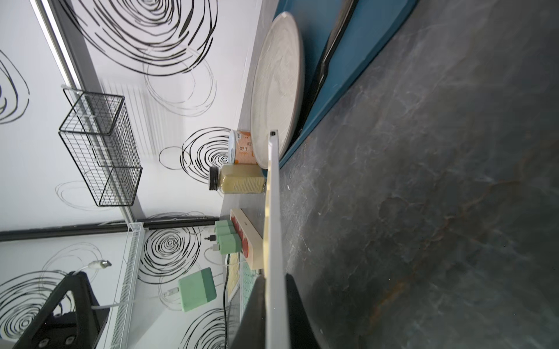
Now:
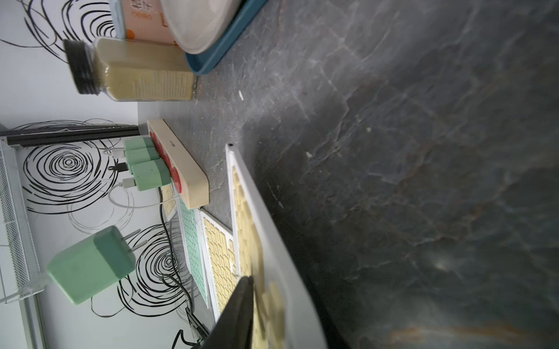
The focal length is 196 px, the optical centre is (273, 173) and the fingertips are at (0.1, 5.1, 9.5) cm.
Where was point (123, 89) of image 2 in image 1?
[228, 187]
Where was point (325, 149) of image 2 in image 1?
[325, 208]
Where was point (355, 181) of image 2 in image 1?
[338, 222]
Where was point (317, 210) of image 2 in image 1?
[326, 246]
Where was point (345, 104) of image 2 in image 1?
[329, 186]
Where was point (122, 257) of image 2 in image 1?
[211, 285]
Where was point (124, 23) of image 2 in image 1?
[234, 157]
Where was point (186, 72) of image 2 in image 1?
[260, 177]
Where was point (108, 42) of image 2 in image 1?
[226, 166]
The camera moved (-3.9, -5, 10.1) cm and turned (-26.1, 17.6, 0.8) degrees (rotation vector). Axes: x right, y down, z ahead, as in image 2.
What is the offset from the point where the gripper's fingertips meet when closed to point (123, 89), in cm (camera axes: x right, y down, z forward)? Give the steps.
In image 1: (228, 187)
Lens distortion: small
With the camera's turn undone = (228, 187) rotated by (26.1, -17.6, -0.8) degrees = (149, 90)
Shift in x = 149 - 123 = 26 px
Pixels from centre = 149 - 273 = -124 px
Depth = (focal length × move right - pixels from centre × move ahead) / shift = (196 × (-3.9) - (-124) × 10.1) / 26 = (-764.4 - (-1252.4)) / 26 = 488 / 26 = 18.8 cm
Right of the camera ≈ -14.5 cm
Down from the camera ≈ -7.5 cm
Offset = (right, down, depth) - fingertips = (-14.5, -7.5, 18.8) - (0.1, 5.1, 9.5) = (-14.6, -12.6, 9.3) cm
Would the fingertips close on that exact spot? no
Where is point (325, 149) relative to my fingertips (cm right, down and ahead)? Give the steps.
In image 1: (325, 208)
Lens distortion: small
With the camera's turn undone = (325, 208) rotated by (26.1, -17.6, -0.8) degrees = (263, 116)
Shift in x = 263 - 325 = -62 px
Pixels from centre = 263 - 273 = -10 px
Depth = (focal length × move right - pixels from centre × move ahead) / shift = (196 × (-3.9) - (-10) × 10.1) / (-62) = (-764.4 - (-101)) / (-62) = -663.4 / (-62) = 10.7 cm
Right of the camera = (x - centre x) × depth / focal length = (325 - 273) × 10.7 / 196 = 2.8 cm
Down from the camera = (y - centre y) × depth / focal length = (149 - 173) × 10.7 / 196 = -1.3 cm
Offset = (right, down, depth) - fingertips = (2.8, -1.3, 10.7) - (0.1, 5.1, 9.5) = (2.7, -6.4, 1.2) cm
Would the fingertips close on that exact spot? no
